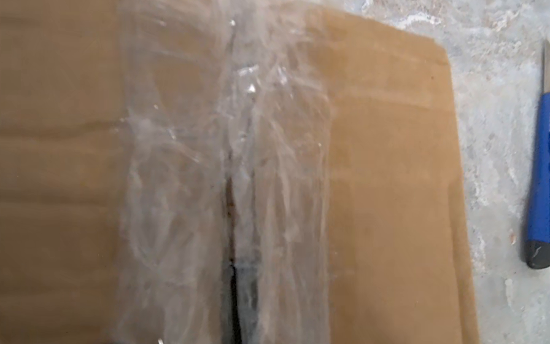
Estimate depth: the point at column 479, row 58. Use a full sentence.
Relative to the camera, the point at column 479, row 58 sits at a depth of 13.8 inches.
Estimate the camera's range to the point at column 120, row 26. Use a full sentence.
The distance between the lens and the point at column 120, row 26 is 4.4 inches.
Is the gap between the camera and the point at column 390, row 78 smaller than 3 inches? Yes or no?
no
So is the point at column 468, row 74 further from the camera than 7 inches, would you say? Yes or no?
yes
How far do you reckon the point at column 468, row 74 is from the point at column 16, row 130? Use a full sentence.
The vector from the point at column 468, row 74 to the point at column 16, row 130 has a length of 13.1 inches.
Camera-to-point at column 16, row 130 range? Use a full sentence.
From the lens, the point at column 16, row 130 is about 3.9 inches away.
Straight-line distance, the point at column 479, row 58 to the point at column 120, row 26? Use a full sentence.
The distance from the point at column 479, row 58 to the point at column 120, row 26 is 12.9 inches.
What's the camera's distance to the point at column 466, row 309? Use a full sentence.
The distance between the lens and the point at column 466, row 309 is 4.2 inches.
